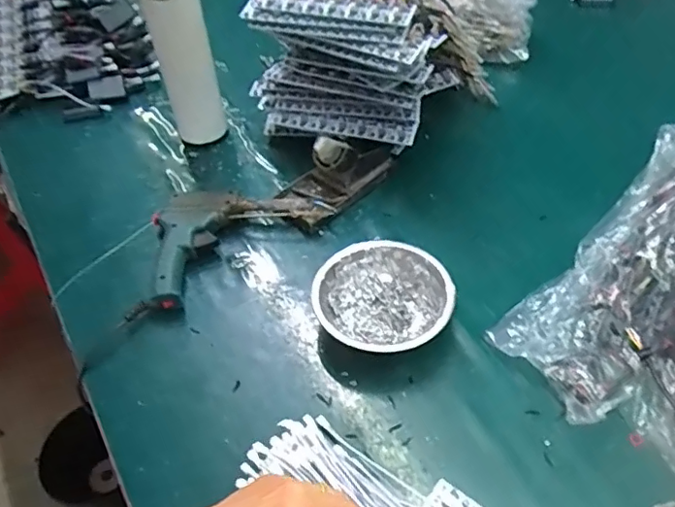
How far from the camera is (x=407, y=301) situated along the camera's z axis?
0.57 metres

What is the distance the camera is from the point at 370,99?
67.6 cm

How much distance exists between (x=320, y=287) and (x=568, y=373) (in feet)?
0.77

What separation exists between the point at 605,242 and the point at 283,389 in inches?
13.73

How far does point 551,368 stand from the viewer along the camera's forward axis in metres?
0.50

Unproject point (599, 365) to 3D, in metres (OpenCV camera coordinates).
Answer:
(0.230, 0.098, 0.501)

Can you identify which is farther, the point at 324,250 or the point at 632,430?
the point at 324,250

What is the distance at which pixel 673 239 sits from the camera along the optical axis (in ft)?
1.70

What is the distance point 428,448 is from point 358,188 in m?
0.31

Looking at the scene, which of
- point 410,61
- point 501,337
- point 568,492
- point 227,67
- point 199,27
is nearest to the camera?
point 568,492

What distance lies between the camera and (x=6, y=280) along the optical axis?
5.640 ft

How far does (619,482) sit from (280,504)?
0.933ft

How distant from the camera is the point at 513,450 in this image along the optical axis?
0.48 m

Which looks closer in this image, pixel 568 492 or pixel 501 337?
pixel 568 492

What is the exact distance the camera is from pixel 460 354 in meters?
0.55

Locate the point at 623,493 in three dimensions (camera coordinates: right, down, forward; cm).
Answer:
(22.4, 18.8, 44.8)

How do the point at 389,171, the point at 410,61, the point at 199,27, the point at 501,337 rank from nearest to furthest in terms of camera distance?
1. the point at 501,337
2. the point at 410,61
3. the point at 389,171
4. the point at 199,27

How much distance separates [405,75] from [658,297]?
33.8 cm

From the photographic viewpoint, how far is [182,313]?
1.915 ft

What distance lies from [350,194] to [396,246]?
0.393 ft

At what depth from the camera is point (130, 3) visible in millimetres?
755

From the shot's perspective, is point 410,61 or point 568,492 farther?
point 410,61

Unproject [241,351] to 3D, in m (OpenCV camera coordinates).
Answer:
(-0.092, 0.093, 0.548)
